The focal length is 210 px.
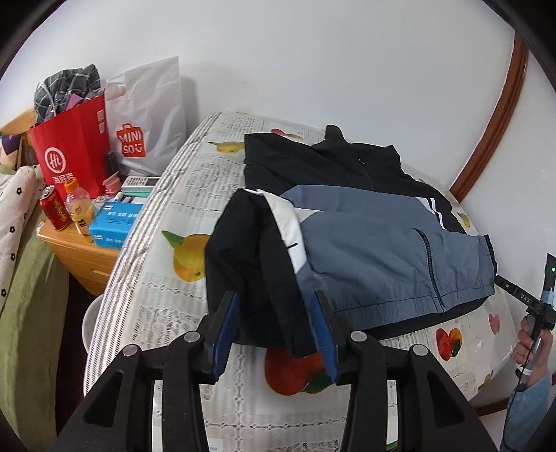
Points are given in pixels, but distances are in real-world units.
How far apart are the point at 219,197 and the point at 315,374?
0.806 feet

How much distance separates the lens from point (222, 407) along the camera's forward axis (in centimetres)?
13.3

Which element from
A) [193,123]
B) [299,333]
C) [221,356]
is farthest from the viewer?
[193,123]

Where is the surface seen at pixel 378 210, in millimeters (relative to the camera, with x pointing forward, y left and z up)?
(320, -169, 50)

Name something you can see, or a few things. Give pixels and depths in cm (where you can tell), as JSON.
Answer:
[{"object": "wooden cabinet", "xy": [83, 257]}, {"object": "bottle", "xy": [79, 205]}, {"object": "black sleeve", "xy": [250, 278]}, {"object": "red paper bag", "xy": [69, 153]}, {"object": "blue tissue box", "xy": [114, 222], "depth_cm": 34.0}, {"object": "white shopping bag", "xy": [146, 114], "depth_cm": 37.3}]

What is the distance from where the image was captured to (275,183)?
0.293 meters

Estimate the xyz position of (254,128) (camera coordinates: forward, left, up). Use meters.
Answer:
(0.448, 0.050, 0.263)

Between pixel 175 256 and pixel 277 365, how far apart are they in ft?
0.492

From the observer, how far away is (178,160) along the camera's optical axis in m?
0.324

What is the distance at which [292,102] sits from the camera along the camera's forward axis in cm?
49.0

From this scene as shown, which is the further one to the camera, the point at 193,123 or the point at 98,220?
the point at 193,123

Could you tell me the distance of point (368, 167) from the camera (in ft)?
1.499

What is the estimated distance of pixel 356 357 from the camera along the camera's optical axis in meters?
0.067

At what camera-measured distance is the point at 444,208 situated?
41.7cm

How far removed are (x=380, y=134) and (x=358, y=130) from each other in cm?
7.8

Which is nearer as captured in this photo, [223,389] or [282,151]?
[223,389]

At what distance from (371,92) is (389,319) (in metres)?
0.583

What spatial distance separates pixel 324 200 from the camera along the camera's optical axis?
28.8 cm
